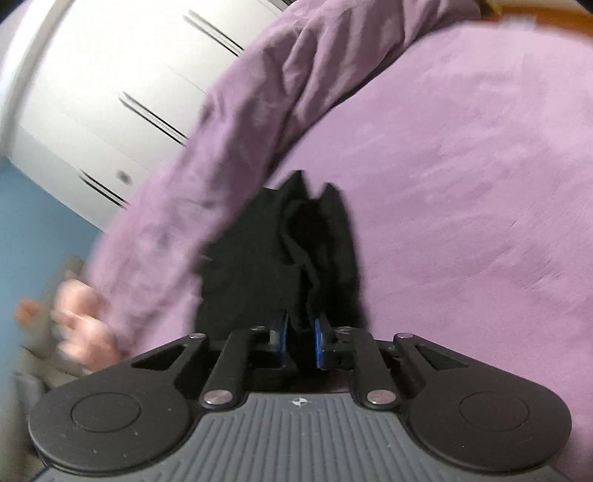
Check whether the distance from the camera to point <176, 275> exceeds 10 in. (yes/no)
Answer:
yes
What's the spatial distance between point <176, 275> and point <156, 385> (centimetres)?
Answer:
~57.8 cm
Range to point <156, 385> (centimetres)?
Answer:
~5.5 cm
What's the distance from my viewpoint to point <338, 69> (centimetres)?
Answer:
~37.1 cm
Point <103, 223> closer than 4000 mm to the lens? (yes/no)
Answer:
yes
